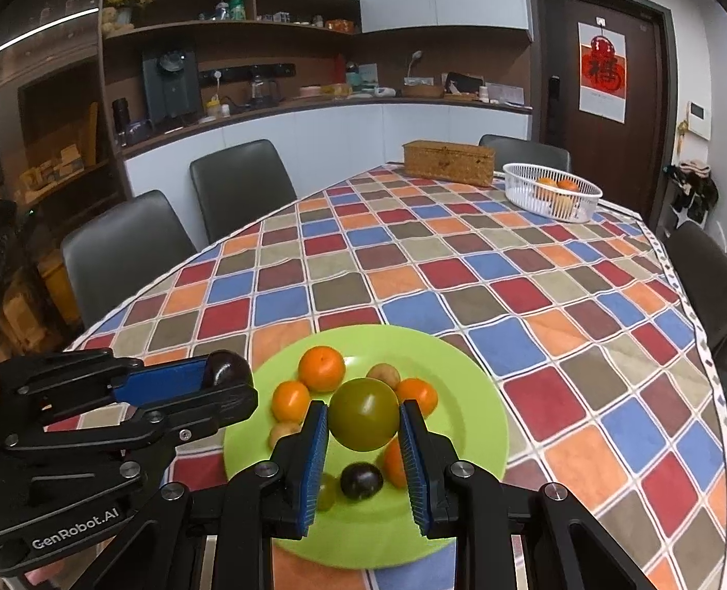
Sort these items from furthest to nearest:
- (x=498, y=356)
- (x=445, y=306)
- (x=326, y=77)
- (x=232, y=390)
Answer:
(x=326, y=77) → (x=445, y=306) → (x=498, y=356) → (x=232, y=390)

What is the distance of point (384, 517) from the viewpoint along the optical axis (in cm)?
16.9

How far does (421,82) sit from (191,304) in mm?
2061

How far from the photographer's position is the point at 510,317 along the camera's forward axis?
34.0 cm

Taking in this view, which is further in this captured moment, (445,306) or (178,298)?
(178,298)

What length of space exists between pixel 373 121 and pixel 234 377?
1.919 m

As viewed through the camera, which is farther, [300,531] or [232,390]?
[232,390]

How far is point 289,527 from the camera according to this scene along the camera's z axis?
2.36 inches

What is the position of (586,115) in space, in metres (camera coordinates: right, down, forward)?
(1.448, -1.226, 1.456)

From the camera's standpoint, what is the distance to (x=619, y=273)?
41.7 cm

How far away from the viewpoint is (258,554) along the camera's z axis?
1.78 inches

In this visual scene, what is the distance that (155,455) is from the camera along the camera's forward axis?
76 millimetres

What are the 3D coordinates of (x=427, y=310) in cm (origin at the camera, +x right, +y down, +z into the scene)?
(7.3, 1.7, 36.0)

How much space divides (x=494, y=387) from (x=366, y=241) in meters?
0.342

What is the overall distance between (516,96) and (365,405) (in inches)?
82.15

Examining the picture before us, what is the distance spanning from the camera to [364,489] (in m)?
0.177

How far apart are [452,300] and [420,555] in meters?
0.284

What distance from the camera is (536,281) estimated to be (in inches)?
15.76

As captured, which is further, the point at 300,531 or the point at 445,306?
the point at 445,306

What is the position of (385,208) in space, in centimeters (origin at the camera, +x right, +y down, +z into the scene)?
(4.7, -18.5, 65.7)

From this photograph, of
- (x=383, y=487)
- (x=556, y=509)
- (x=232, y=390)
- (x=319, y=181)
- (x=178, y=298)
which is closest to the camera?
(x=556, y=509)

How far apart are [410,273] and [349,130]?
143.4 centimetres

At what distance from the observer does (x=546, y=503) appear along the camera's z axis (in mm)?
57
